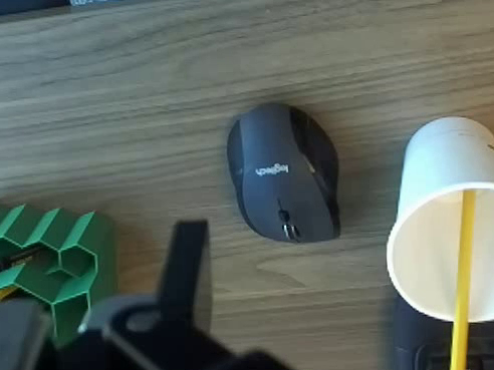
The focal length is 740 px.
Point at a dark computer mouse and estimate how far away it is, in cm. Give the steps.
Position in the image: (283, 161)
Opposite edges: (281, 104), (284, 240)
Size in the image = sqrt((284 - 281)**2 + (240 - 104)**2) = 136 px
Real size ~ 8.9 cm
Depth = focal length * real size / size in the image = 740 * 8.9 / 136 = 48.4 cm
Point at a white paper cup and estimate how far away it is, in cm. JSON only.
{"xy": [457, 159], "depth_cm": 40.5}
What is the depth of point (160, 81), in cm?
48.1
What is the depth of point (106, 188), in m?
0.53
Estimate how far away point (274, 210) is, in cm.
46.6
